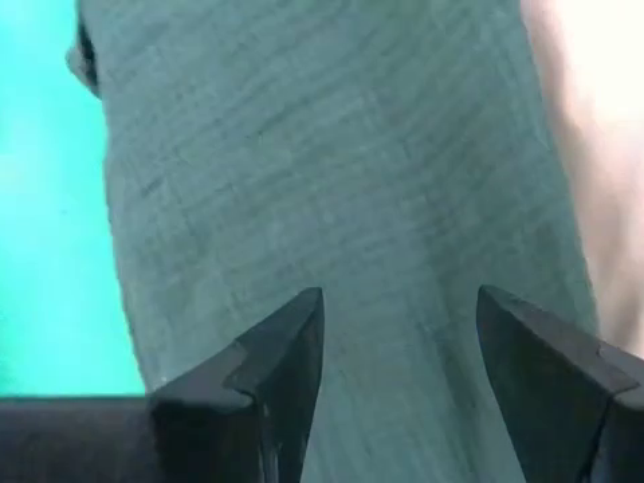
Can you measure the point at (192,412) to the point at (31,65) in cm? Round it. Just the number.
33
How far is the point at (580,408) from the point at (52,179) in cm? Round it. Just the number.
31
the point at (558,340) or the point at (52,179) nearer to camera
point at (558,340)
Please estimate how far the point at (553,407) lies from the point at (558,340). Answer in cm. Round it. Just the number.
1
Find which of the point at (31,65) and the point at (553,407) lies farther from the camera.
point at (31,65)
